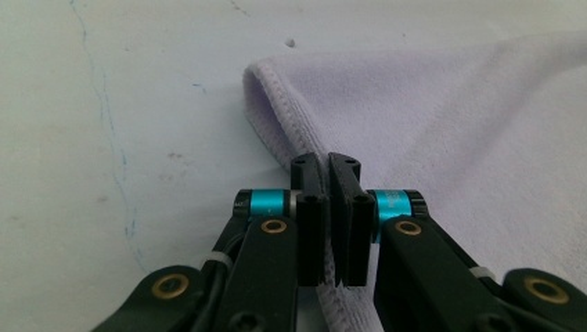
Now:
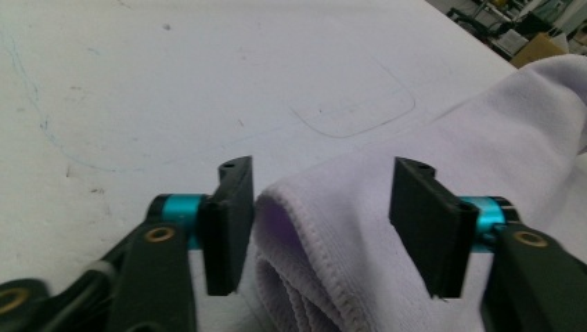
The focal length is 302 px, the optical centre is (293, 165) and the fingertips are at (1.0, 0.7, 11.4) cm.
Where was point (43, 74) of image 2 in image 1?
[136, 131]
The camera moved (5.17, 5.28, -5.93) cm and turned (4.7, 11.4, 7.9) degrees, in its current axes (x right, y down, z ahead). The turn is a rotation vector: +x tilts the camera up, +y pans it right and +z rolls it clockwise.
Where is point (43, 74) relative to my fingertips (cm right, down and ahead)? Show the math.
In image 1: (136, 131)
Lens distortion: small
Corrected for the turn = (136, 131) rotated by (-4.7, -11.4, -7.9) degrees = (48, 182)
Parallax in y = 182 − 74 = 108 px
Pixels from centre = 182 − 165 = 17 px
Depth = (focal length × move down − pixels from centre × move ahead) ÷ parallax = (302 × 5.28 − 17 × (-5.93)) ÷ 108 = (1594.56 − (-100.81)) ÷ 108 = 1695.37 ÷ 108 = 15.7 cm
Right of the camera ≈ -13.2 cm
Down from the camera ≈ -4.8 cm
Offset = (right, down, depth) − fingertips = (-13.2, -4.8, 15.7) − (1.0, 0.7, 11.4) = (-14.2, -5.5, 4.3) cm
Between the fingers? no
